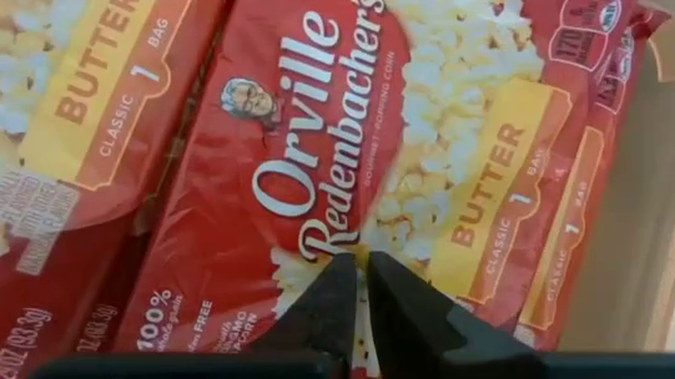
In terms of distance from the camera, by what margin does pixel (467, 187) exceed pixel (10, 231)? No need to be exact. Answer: Just about 3 centimeters.
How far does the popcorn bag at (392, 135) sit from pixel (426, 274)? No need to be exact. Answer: Straight line: 4 centimeters.
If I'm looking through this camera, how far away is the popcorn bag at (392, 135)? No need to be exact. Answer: Maybe 11 centimeters.
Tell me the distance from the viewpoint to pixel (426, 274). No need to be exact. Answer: It's about 11 centimeters away.
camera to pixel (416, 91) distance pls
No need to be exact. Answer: Its depth is about 11 centimeters.
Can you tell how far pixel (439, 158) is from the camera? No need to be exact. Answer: It's about 11 centimeters away.
